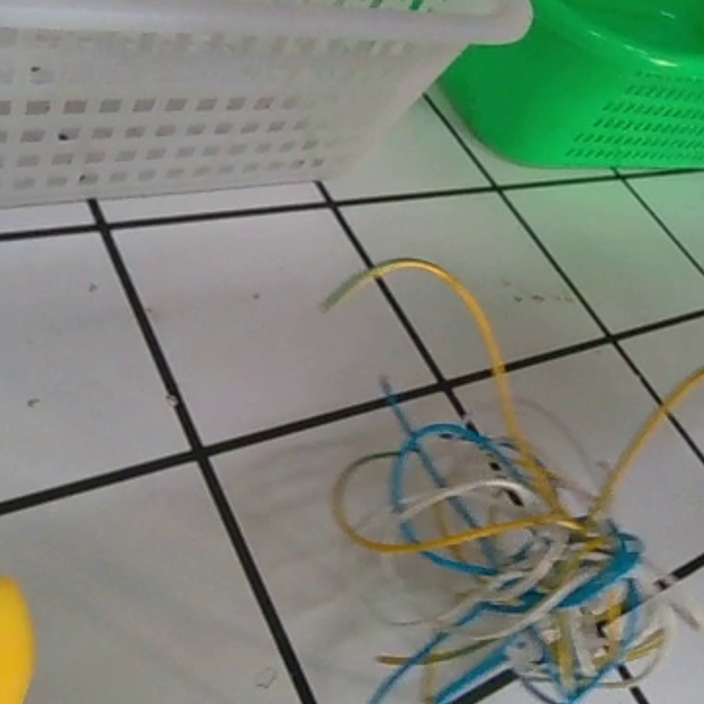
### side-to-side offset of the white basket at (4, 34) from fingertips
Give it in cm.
From here, 9.9 cm left.

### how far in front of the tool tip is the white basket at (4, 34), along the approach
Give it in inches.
The white basket at (4, 34): 5.3 in.

